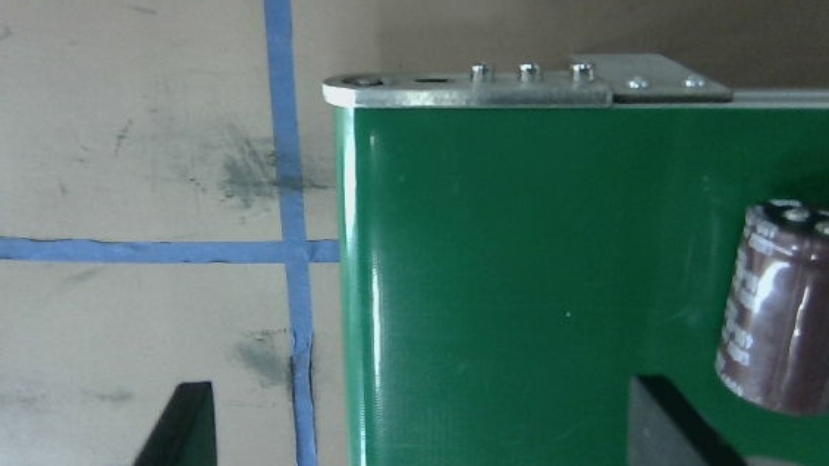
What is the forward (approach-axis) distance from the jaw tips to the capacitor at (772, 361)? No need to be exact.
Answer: 1 in
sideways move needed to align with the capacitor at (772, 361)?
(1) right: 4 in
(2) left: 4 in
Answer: 1
